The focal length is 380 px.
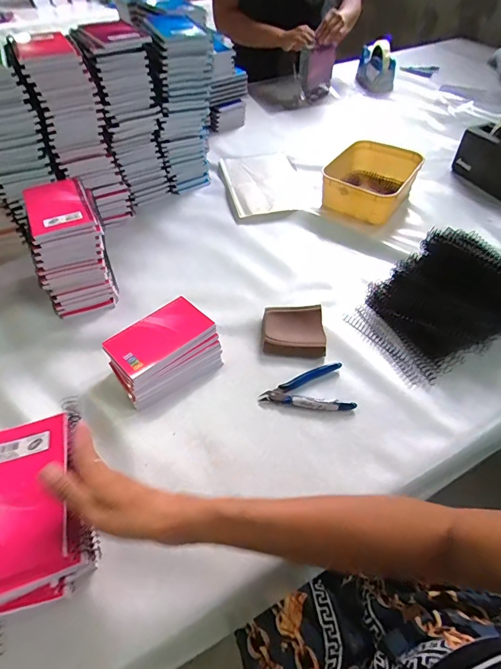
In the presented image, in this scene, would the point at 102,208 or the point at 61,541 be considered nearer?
the point at 61,541

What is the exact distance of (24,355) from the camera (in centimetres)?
54.5

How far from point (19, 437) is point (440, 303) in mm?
541

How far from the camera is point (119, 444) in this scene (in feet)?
1.48

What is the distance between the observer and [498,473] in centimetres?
144.0

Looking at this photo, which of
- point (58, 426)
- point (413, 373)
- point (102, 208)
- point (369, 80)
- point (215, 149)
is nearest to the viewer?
point (58, 426)

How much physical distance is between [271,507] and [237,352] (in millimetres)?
266

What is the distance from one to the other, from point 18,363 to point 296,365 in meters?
0.39

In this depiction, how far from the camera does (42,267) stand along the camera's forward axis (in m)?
0.53

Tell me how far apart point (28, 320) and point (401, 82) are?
144.7 centimetres

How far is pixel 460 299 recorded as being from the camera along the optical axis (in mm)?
522

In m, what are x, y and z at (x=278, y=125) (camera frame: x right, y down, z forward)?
(0.087, -0.658, 1.192)

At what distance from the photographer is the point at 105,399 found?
49.7cm

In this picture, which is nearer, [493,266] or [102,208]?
[493,266]

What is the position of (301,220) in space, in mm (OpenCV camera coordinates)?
(102, -227, 755)

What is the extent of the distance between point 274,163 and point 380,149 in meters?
0.25

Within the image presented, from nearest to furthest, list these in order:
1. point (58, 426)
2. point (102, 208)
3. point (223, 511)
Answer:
point (223, 511)
point (58, 426)
point (102, 208)

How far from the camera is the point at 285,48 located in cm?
118.8

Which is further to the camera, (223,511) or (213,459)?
(213,459)

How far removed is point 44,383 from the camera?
0.51 meters

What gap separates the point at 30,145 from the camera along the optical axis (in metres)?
0.62

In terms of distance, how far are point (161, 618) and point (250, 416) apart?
220 millimetres

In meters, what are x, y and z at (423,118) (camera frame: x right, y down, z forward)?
(0.501, -0.623, 1.093)
